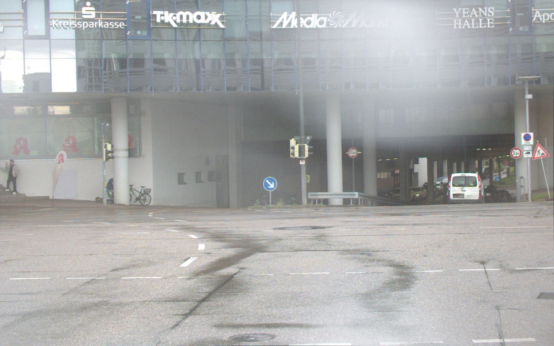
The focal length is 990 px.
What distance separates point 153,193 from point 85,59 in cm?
927

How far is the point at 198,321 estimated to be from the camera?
8717 millimetres

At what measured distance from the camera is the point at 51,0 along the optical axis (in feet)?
152

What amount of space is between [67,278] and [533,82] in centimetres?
3863

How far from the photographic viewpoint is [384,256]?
14.4 metres

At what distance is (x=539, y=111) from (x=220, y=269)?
46.4 m

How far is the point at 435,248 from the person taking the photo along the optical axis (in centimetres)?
1578

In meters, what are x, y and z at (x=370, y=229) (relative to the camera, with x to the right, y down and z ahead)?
(2.04, 1.27, 21.17)

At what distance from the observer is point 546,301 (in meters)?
9.61

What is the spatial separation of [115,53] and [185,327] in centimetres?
3999

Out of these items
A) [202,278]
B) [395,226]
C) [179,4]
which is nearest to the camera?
[202,278]

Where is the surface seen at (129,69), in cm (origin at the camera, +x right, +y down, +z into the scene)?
(-699, -480, 4759)

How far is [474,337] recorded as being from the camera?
307 inches

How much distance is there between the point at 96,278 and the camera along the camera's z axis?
12479mm

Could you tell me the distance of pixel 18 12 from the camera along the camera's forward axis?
151ft

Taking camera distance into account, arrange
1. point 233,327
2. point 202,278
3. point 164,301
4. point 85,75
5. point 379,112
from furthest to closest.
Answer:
point 379,112
point 85,75
point 202,278
point 164,301
point 233,327

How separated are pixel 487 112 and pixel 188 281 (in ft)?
161

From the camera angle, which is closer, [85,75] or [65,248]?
[65,248]

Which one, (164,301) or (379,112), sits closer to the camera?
(164,301)

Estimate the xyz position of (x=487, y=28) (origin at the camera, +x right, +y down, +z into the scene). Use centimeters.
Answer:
(1069, -705, 4978)

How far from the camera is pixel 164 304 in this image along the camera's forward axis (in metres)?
9.89

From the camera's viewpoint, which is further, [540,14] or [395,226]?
[540,14]

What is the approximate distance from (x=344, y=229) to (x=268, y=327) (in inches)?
519
